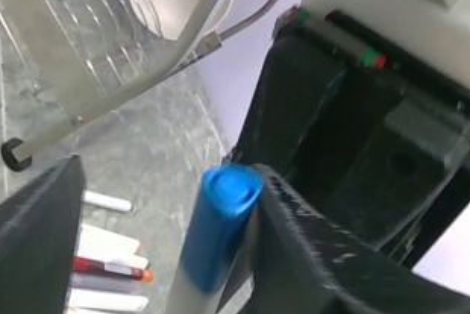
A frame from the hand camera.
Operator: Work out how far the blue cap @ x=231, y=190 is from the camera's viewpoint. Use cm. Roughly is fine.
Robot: 12 cm
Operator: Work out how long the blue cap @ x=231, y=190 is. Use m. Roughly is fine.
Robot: 0.03 m
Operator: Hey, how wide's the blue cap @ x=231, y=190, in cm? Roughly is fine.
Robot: 1 cm
